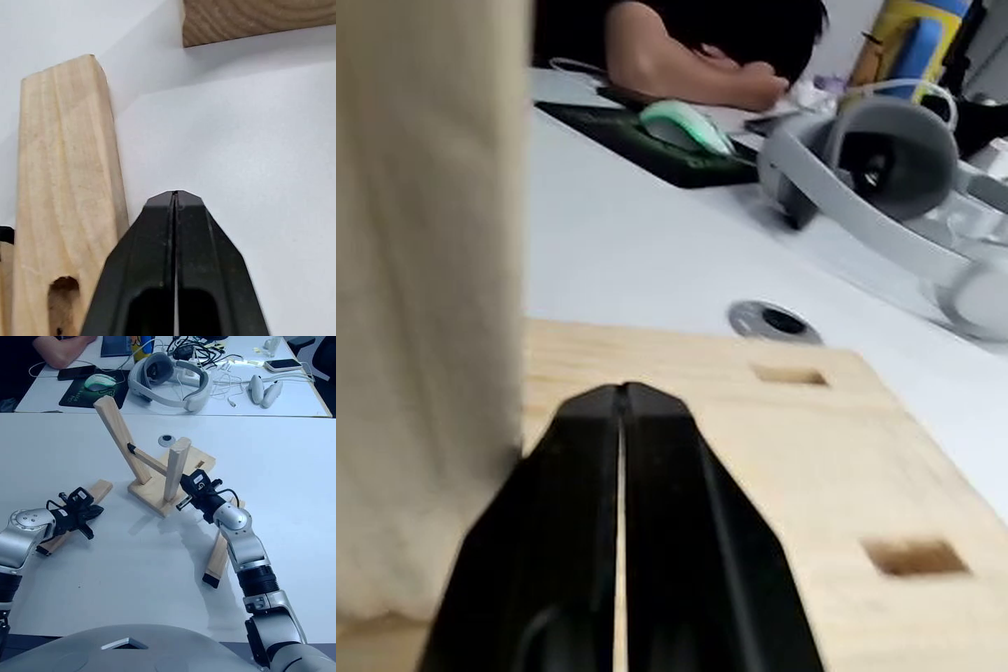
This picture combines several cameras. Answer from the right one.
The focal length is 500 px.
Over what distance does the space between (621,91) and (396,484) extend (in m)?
0.821

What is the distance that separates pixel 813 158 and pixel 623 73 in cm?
50.1

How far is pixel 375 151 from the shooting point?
4.7cm

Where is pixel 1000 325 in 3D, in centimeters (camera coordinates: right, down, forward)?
(22.4, -0.5, 37.9)

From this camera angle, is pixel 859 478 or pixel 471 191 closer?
pixel 471 191

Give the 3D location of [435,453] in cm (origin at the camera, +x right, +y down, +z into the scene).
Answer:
(-3.6, 1.8, 7.1)

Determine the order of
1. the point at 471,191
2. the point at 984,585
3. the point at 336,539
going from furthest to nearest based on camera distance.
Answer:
the point at 984,585 > the point at 336,539 > the point at 471,191

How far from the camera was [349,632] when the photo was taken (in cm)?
9.5

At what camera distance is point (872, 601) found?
0.145m

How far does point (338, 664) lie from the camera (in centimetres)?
9.0

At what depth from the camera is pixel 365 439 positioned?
0.211 feet

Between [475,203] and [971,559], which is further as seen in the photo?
[971,559]

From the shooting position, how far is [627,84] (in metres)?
0.829

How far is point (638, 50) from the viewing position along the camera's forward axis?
0.818m

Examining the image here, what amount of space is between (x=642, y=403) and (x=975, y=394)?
11.90 inches

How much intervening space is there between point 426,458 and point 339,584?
1.72 inches

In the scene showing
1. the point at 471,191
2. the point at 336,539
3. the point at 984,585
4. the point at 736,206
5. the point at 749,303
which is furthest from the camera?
the point at 736,206

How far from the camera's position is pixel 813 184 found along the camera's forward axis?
0.448 m

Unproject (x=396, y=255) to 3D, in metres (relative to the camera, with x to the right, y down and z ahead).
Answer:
(-0.031, -0.009, 0.054)

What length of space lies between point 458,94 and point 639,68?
0.868 metres

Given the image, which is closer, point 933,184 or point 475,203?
point 475,203

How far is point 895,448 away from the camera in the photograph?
20.9cm

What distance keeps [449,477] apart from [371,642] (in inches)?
2.15
